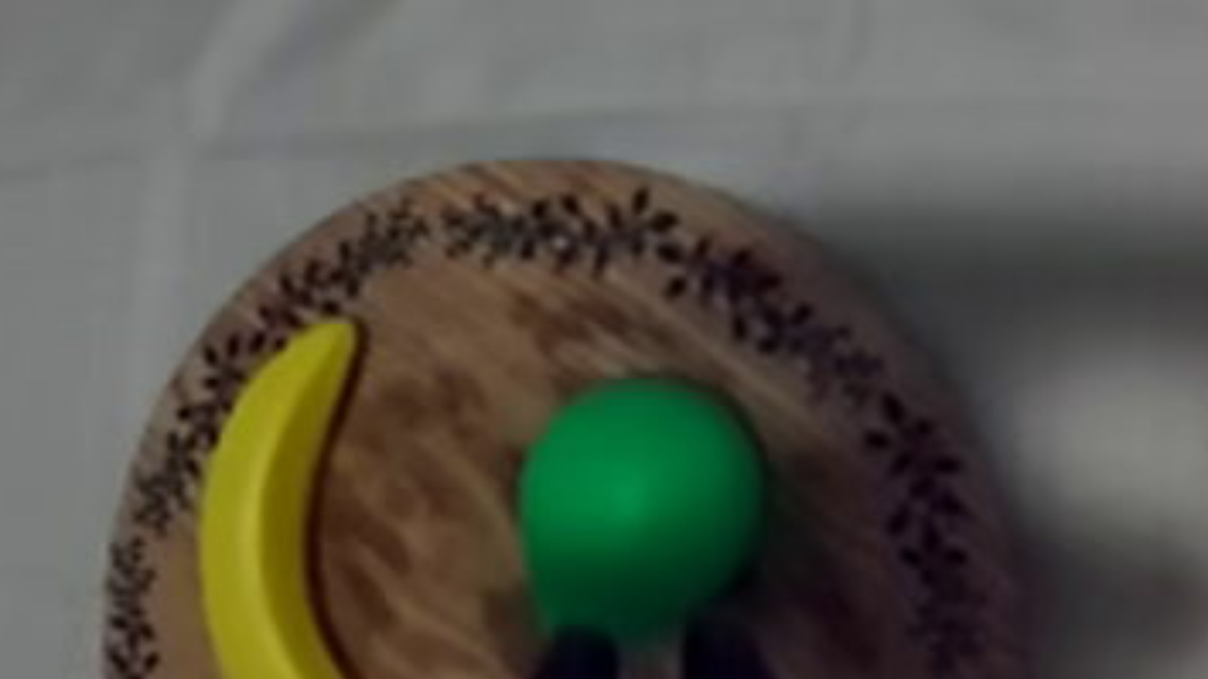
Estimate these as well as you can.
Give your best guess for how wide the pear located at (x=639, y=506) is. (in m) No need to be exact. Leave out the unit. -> 0.06
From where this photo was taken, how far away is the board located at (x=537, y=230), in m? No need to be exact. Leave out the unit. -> 0.40
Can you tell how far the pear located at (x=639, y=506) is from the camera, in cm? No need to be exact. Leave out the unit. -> 33
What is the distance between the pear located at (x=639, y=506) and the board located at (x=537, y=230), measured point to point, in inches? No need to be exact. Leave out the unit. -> 4
